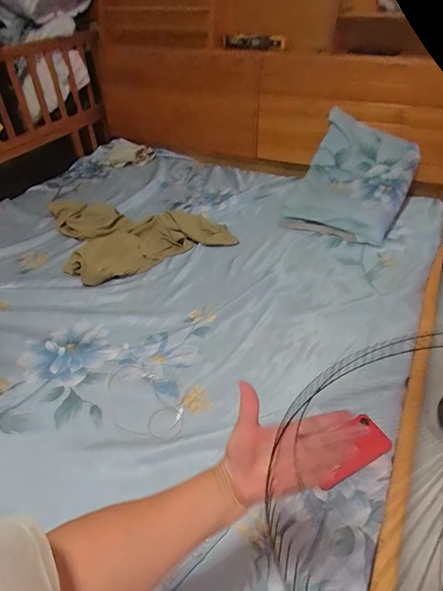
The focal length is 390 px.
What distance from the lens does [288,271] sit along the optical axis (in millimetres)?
1085

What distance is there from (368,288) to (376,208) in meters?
0.312

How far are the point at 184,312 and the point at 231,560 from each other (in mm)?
533

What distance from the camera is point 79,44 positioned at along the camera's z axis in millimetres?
1766

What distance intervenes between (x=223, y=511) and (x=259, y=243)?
900mm

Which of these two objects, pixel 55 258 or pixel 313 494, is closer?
pixel 313 494

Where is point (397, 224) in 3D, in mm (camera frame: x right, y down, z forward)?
(560, -228, 1234)

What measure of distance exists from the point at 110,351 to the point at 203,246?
0.456 metres

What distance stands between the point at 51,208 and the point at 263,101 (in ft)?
2.789

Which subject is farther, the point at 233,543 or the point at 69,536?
the point at 233,543

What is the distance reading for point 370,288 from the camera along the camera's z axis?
1.009 m

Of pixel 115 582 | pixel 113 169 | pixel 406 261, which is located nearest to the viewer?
pixel 115 582

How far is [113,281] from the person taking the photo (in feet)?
3.455

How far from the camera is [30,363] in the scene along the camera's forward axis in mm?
855

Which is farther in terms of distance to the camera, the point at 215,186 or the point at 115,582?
the point at 215,186

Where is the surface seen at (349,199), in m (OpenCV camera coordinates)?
(0.410, -0.306, 1.240)

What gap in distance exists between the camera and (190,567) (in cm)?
55.7

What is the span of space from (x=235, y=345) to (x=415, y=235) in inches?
28.09

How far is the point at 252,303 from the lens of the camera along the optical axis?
0.975 meters

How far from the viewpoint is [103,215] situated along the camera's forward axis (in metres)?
1.259

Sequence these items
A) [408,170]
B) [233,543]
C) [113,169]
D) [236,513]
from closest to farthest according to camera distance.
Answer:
[236,513]
[233,543]
[408,170]
[113,169]

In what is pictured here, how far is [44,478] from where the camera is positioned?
25.38 inches

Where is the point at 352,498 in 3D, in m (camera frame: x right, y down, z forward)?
(0.211, 0.326, 0.621)
